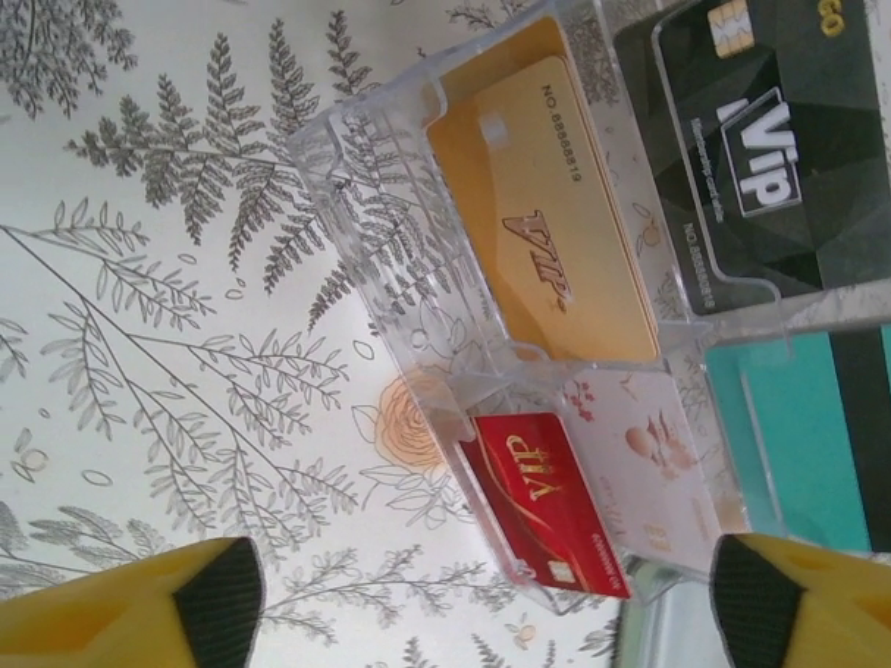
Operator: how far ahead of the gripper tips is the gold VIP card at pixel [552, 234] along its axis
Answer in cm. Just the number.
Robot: 10.0
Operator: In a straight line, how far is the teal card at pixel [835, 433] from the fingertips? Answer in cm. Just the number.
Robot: 13.7
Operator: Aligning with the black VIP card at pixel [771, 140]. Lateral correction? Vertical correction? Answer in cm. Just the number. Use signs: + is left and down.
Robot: [-7.7, -5.7]
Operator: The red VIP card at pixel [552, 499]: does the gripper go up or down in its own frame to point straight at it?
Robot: down
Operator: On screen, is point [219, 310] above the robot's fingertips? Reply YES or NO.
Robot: YES
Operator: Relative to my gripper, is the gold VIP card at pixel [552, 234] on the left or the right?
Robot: right
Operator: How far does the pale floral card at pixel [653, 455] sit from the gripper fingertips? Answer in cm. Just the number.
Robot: 11.5
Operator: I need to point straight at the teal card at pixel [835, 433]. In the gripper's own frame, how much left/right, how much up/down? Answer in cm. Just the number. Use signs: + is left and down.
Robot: [-11.0, 2.7]
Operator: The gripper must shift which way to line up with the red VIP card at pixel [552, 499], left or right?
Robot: right
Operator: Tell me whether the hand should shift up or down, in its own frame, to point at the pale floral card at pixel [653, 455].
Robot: down
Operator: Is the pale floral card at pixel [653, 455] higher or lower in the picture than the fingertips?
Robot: higher
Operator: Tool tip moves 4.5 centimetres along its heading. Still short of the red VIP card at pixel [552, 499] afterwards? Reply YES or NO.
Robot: YES
